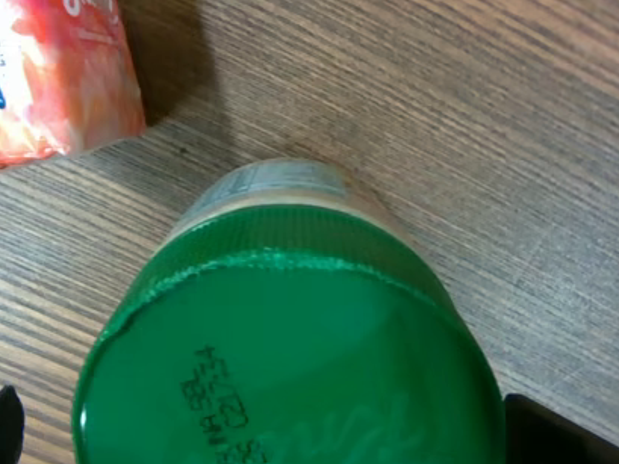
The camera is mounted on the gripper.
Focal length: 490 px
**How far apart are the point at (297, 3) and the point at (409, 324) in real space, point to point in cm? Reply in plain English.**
The segment joining the point at (297, 3) and the point at (409, 324) has a length of 9.7 centimeters.

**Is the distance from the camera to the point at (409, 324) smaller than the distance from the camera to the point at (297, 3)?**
Yes.

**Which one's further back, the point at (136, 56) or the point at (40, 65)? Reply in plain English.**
As for the point at (136, 56) and the point at (40, 65), the farther away is the point at (136, 56).

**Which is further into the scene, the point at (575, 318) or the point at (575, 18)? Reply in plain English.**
Ranking the point at (575, 318) and the point at (575, 18) by depth, the farther comes out as the point at (575, 318).

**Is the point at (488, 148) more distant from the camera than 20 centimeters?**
No.

